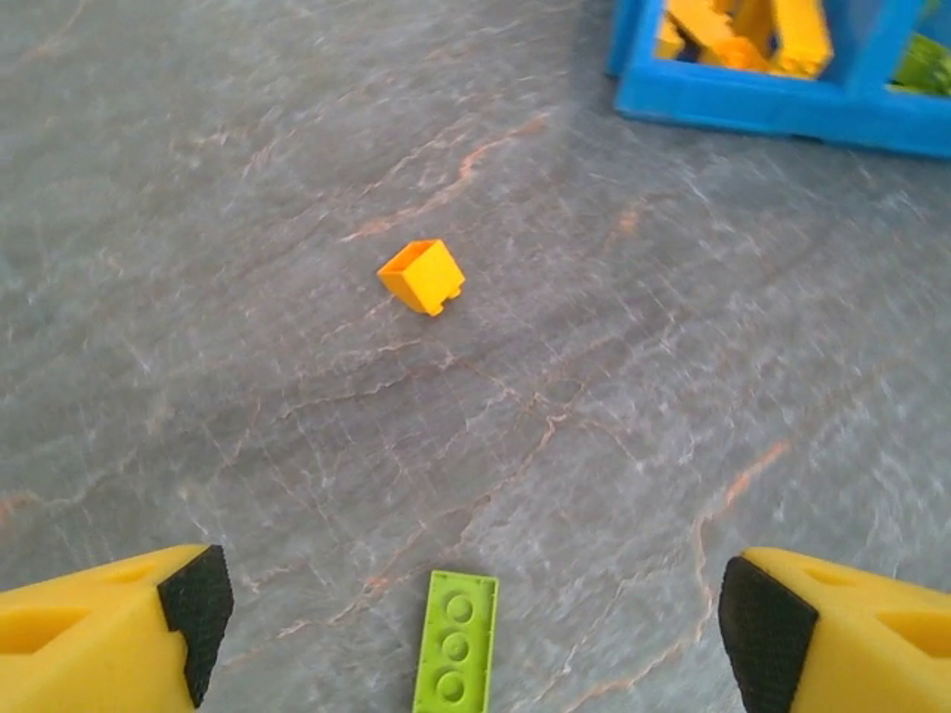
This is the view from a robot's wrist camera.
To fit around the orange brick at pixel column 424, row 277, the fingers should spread 3.9 centimeters.
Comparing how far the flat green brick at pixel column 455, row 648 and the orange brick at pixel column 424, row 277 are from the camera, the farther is the orange brick.
